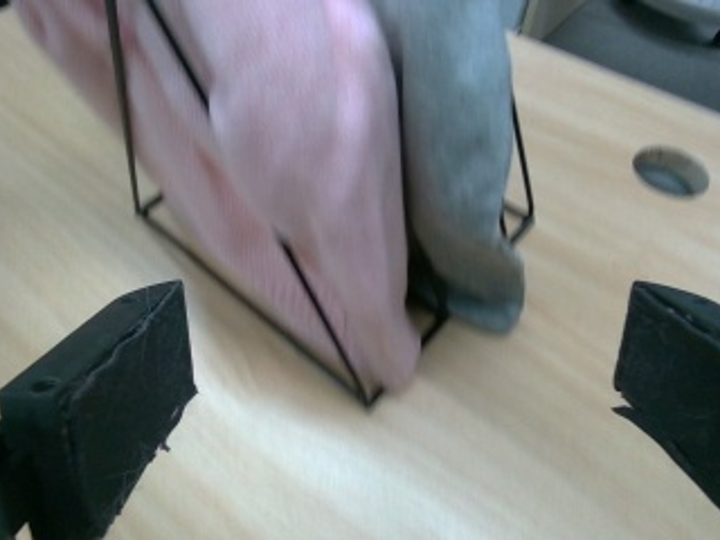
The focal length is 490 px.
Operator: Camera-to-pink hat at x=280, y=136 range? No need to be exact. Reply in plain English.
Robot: Roughly 144 millimetres.
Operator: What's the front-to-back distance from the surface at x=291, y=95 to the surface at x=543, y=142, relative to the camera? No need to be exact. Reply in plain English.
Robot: I'd say 208 millimetres.
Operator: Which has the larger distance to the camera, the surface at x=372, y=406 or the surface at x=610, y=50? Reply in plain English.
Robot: Farther: the surface at x=610, y=50
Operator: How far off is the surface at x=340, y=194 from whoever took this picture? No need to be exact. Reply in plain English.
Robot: 153 millimetres, roughly.
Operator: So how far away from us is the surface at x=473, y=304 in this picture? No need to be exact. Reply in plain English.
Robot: Depth: 256 millimetres.
